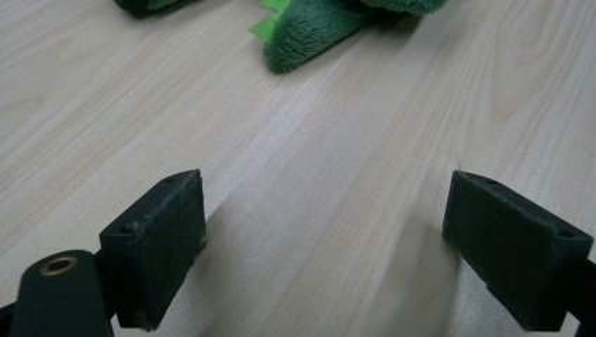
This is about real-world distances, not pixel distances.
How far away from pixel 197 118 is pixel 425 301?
106 mm

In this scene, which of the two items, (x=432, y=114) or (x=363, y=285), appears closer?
(x=363, y=285)

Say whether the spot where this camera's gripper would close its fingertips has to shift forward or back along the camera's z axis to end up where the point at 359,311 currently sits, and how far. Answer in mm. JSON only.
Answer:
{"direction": "back", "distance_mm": 21}

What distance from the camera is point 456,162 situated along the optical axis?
4.58 inches

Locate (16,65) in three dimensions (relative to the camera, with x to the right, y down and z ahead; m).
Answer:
(-0.129, -0.048, 0.139)

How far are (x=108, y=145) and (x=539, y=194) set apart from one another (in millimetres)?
163

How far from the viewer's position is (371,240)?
102 mm

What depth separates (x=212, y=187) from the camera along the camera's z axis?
0.11 metres

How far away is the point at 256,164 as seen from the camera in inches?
4.55

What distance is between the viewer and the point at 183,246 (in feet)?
0.25

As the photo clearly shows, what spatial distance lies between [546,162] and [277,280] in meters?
0.11

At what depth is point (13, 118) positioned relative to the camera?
0.12 metres

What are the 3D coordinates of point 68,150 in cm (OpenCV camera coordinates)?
(-9.0, -0.7, 11.8)

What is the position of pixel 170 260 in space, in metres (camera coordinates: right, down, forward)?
(-0.029, 0.021, 0.070)

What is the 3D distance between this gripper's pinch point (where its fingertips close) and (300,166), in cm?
1.2

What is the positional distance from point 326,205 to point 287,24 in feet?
0.25

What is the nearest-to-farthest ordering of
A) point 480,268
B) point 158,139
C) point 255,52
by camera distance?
point 480,268, point 158,139, point 255,52

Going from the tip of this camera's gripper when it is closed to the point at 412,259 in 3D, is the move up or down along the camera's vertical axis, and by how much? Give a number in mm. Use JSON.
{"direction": "down", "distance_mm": 22}

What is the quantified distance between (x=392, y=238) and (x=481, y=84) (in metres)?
0.09

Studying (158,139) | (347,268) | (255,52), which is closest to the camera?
(347,268)

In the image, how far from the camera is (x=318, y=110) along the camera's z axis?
0.419ft

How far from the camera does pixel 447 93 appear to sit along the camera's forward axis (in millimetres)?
132

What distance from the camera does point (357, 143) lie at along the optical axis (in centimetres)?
12.0

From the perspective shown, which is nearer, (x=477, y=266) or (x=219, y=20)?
(x=477, y=266)

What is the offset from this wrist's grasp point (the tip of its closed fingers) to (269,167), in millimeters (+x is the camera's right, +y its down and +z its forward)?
(-20, -8, 1)

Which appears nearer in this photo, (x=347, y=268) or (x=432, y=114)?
(x=347, y=268)

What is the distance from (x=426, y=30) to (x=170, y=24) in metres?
0.13
